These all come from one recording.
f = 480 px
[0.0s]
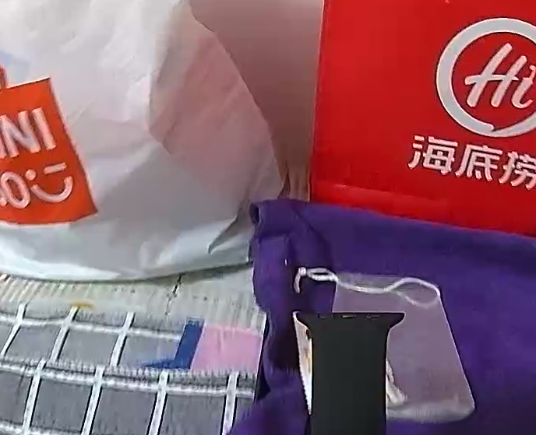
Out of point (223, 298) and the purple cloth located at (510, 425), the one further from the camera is point (223, 298).
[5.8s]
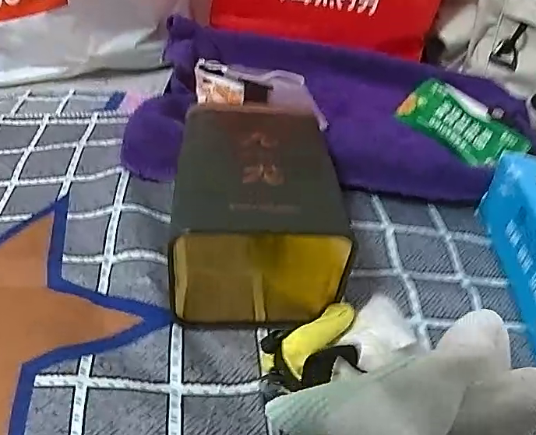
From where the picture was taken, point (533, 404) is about eleven centimetres away.
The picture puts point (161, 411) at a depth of nineteen centimetres.
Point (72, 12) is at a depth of thirty-six centimetres.
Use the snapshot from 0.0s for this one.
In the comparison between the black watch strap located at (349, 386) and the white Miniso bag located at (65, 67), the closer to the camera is the black watch strap.
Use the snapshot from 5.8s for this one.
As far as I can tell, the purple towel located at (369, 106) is forty-four centimetres from the camera.
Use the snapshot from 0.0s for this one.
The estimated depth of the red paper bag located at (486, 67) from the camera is twenty-seven centimetres.
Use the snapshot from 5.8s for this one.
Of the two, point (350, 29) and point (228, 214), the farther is point (350, 29).
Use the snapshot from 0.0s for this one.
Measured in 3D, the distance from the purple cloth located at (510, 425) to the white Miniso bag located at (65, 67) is thirty-one centimetres.
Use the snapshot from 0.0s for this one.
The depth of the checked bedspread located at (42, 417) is twenty-five centimetres.
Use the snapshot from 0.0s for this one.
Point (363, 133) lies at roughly thirty-two centimetres from the camera.
